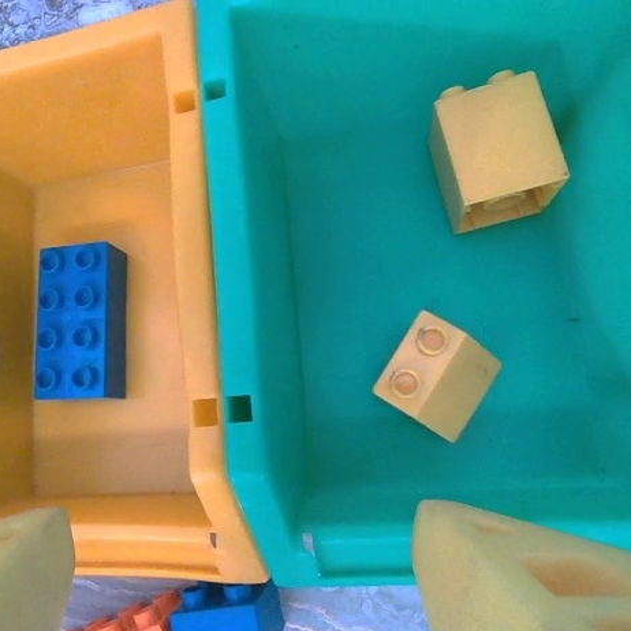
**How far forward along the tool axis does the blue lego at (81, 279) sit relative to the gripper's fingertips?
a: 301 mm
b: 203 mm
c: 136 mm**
c

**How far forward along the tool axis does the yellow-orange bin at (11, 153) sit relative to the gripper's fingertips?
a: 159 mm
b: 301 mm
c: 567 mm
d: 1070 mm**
a

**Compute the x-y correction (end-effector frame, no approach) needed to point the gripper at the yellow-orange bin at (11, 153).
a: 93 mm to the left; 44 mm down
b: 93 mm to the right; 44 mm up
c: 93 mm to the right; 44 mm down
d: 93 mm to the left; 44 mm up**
d

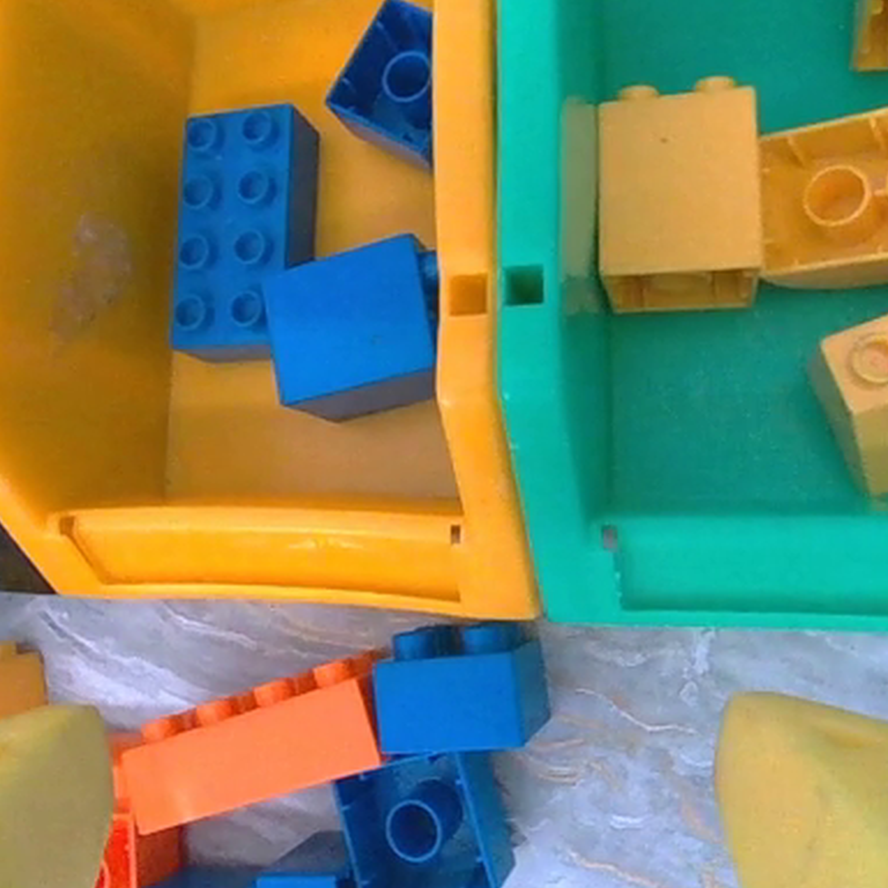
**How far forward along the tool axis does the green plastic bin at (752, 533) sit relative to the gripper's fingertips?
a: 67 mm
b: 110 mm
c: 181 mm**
a

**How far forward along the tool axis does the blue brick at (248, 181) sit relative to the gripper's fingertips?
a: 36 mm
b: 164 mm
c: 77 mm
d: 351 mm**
b

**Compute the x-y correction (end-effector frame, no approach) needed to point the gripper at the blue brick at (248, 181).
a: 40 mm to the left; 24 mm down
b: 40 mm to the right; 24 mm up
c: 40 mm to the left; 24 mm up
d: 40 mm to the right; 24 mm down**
c

